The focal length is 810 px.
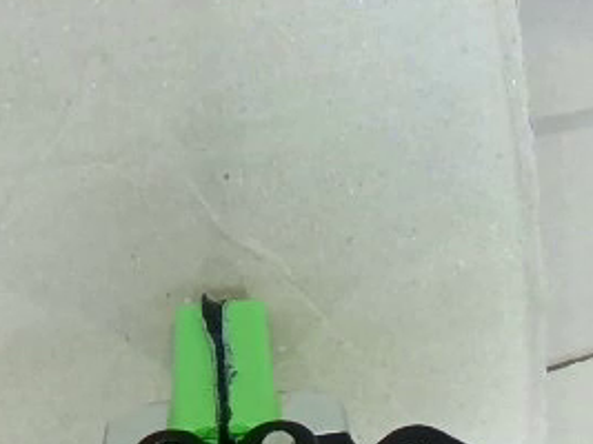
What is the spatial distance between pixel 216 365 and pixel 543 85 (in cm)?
16.8

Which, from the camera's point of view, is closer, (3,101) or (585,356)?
(3,101)

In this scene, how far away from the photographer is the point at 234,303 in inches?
5.87

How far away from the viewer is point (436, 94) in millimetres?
148

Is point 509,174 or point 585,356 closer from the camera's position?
point 509,174

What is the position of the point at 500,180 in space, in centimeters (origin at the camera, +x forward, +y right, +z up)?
(15.5, 4.0, 0.7)

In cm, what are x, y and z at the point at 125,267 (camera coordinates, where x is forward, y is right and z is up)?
(15.2, -3.2, -0.9)

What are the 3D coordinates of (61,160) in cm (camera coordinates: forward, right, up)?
(14.5, -4.4, 1.1)

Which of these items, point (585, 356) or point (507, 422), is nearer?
point (507, 422)

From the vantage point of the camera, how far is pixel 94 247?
15.0 cm

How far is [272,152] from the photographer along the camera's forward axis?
14.8 centimetres

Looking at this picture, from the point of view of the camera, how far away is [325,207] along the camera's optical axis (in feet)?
0.498

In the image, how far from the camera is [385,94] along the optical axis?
0.147m

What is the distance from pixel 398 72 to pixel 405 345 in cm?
5.4

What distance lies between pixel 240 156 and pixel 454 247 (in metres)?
0.046

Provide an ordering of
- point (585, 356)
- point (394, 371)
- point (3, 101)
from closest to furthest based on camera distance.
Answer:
point (3, 101) → point (394, 371) → point (585, 356)

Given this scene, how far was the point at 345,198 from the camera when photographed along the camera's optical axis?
152mm

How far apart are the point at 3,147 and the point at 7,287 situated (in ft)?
0.093

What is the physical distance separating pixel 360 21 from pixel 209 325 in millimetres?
62

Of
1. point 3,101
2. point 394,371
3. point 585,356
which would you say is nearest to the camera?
point 3,101

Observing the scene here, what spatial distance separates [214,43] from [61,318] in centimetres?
6.2

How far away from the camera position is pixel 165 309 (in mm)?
155

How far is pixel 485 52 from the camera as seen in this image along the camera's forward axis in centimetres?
14.8
